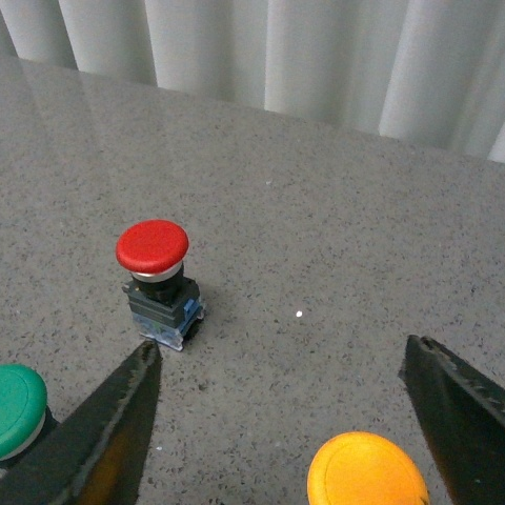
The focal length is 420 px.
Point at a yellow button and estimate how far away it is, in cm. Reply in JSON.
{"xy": [367, 473], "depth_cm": 14.0}
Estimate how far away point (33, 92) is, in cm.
54.2
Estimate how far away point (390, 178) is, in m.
0.402
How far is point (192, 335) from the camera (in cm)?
27.4
